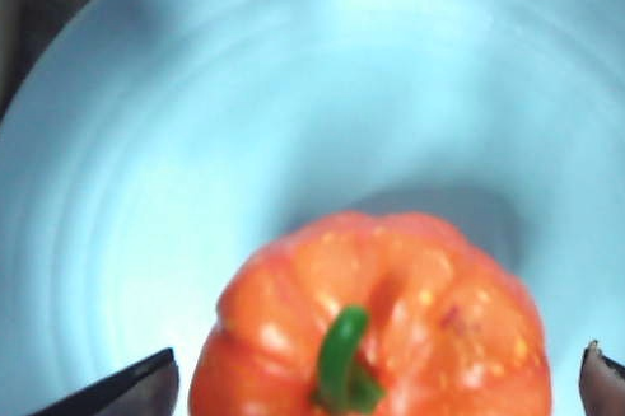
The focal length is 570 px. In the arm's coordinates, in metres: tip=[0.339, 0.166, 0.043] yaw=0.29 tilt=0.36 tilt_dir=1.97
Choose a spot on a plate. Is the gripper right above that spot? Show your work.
Plate: pixel (237, 96)
Where the gripper would land: (381, 363)
Offset right in the picture ≈ -0.041 m
Offset up in the picture ≈ 0.068 m
Picture right, in the arm's axes = (cos(yaw), sin(yaw)) = (cos(0.29), sin(0.29)) = (0.958, 0.286)
Picture up, in the arm's axes = (-sin(yaw), cos(yaw)) = (-0.286, 0.958)
Move = offset right · picture right + offset up · picture up = -0.041 · (0.958, 0.286) + 0.068 · (-0.286, 0.958) = (-0.059, 0.053) m
Goal = tip + move = (0.339, 0.166) + (-0.059, 0.053) = (0.280, 0.219) m
Distance to move = √((-0.059)² + 0.053²) = 0.079 m
Lined up (within 0.02 m)? 0.079 ≥ 0.02, so no
